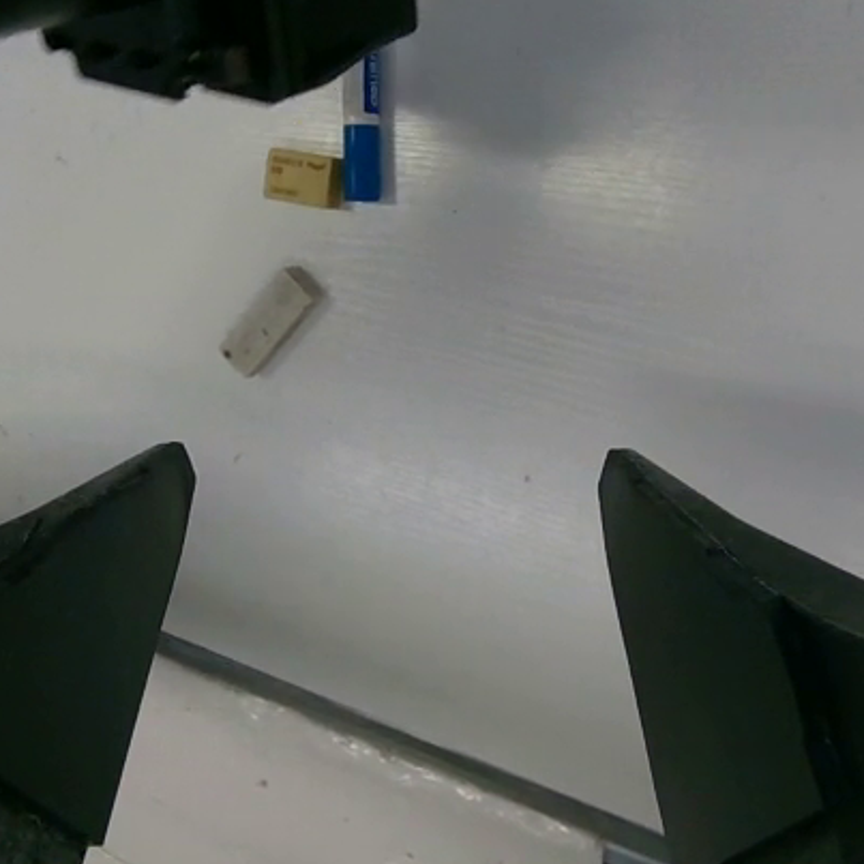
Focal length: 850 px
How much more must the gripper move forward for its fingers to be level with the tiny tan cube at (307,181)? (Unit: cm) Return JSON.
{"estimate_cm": 20.5}
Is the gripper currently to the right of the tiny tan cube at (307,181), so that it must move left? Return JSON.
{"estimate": true}
